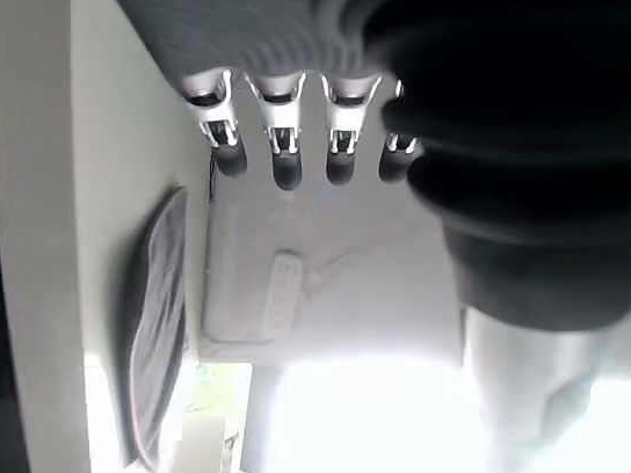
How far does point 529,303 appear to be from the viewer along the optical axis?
6.2 cm

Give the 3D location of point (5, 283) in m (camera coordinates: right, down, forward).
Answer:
(-0.171, 0.026, 0.208)

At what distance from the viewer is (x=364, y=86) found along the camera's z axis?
112 mm

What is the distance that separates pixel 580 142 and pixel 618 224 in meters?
0.014

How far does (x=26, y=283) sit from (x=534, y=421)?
0.803 feet

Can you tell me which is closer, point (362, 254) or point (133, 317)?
point (133, 317)

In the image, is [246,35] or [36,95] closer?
[246,35]

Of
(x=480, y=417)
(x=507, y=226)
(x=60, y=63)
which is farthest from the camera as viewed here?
(x=60, y=63)

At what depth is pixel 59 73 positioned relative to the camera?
0.175 meters

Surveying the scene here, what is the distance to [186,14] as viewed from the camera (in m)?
0.074

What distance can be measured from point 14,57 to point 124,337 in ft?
0.575

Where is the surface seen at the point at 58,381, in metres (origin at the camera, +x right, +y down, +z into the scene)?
(-0.153, 0.087, 0.220)

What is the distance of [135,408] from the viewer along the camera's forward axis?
28.1 cm

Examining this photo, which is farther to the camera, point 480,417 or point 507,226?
point 480,417

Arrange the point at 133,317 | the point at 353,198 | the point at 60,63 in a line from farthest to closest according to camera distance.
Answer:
the point at 353,198 > the point at 133,317 > the point at 60,63

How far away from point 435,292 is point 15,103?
2.663 ft

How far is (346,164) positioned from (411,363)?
0.843m

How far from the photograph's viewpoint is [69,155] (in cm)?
18.4

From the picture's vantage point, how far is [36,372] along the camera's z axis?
0.220m

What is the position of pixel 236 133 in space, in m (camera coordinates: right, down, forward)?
(-0.032, -0.041, 0.150)

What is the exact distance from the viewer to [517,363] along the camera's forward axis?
0.071 metres

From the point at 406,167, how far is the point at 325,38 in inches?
3.19

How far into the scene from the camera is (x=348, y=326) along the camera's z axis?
2.786 ft
